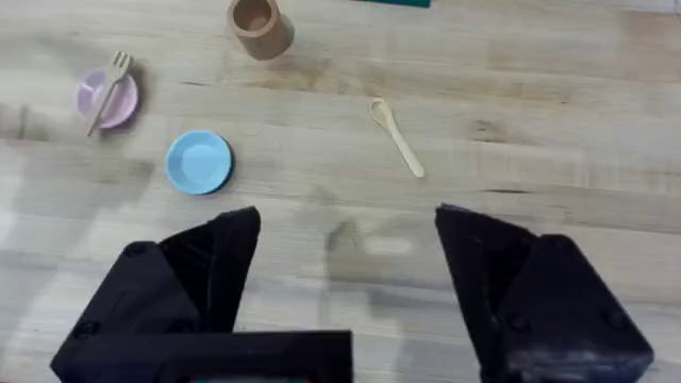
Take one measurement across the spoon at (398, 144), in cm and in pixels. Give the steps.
True size ≈ 11.1 cm
Edge pixels: (373, 98), (416, 177)
Size in the image = √((416 − 373)² + (177 − 98)²) = 90 px
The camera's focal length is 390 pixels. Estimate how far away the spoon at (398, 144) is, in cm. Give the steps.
Distance = focal length × true size ÷ size in the image = 390 × 11.1 ÷ 90 = 48.1 cm
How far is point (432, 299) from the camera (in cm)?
44.8
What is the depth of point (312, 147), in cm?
47.6
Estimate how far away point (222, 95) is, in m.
0.49
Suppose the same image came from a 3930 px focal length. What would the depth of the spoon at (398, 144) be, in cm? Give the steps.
Distance = focal length × true size ÷ size in the image = 3930 × 11.1 ÷ 90 = 484.7 cm
